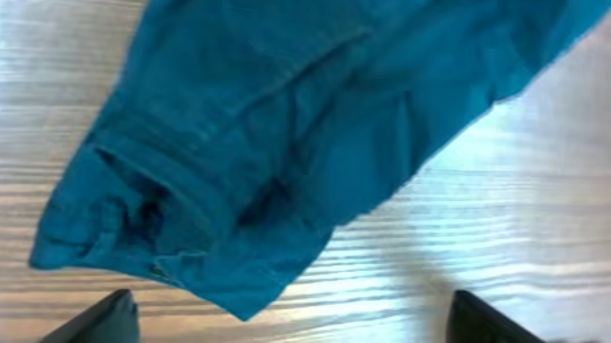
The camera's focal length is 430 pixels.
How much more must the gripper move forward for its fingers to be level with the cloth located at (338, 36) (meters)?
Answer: about 0.228m
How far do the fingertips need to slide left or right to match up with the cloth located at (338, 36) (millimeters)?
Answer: 29mm to the right
